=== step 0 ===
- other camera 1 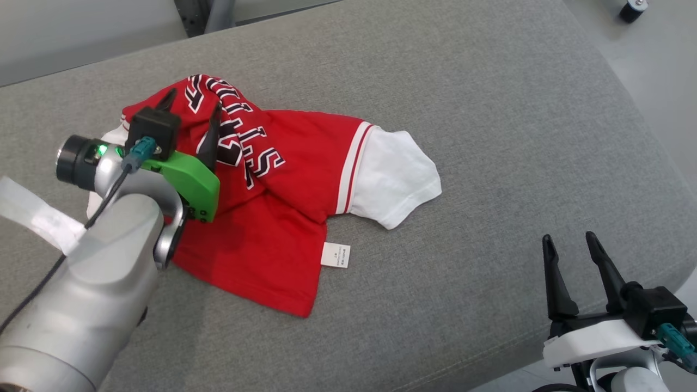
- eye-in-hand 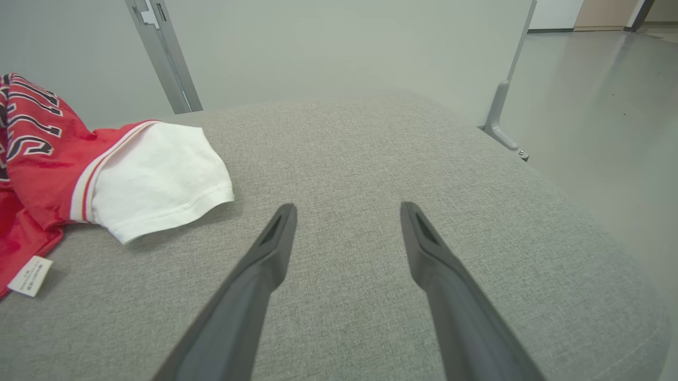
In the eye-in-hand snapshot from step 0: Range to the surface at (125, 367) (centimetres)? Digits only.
14.5
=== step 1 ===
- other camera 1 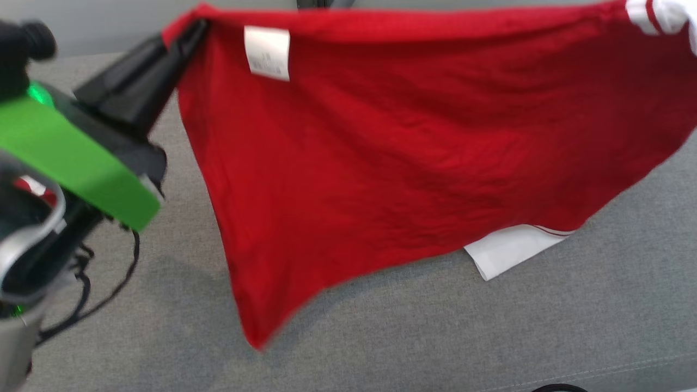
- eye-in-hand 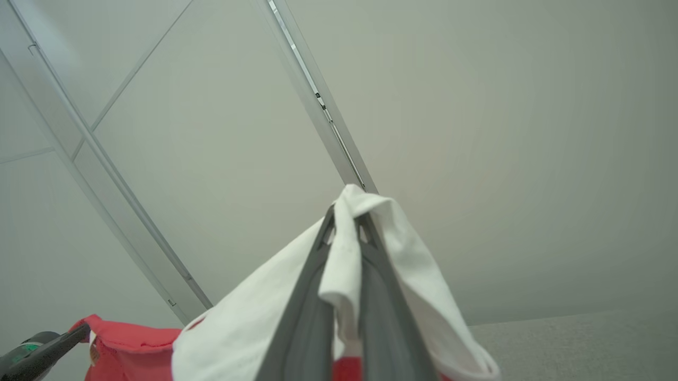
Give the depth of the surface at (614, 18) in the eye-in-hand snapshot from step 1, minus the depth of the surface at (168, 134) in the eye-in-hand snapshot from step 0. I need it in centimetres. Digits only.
19.2
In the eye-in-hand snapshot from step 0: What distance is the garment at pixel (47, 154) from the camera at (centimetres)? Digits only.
23.2
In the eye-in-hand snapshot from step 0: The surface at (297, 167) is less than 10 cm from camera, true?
no
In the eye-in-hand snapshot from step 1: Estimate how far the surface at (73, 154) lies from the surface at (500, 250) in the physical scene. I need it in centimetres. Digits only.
173.4
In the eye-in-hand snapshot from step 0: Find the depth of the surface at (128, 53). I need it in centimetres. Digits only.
59.0
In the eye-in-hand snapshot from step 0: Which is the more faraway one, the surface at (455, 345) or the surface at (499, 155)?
surface at (499, 155)
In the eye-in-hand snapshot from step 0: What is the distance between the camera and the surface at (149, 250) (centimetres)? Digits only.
19.9
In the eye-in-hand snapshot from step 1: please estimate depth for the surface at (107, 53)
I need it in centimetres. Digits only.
88.3
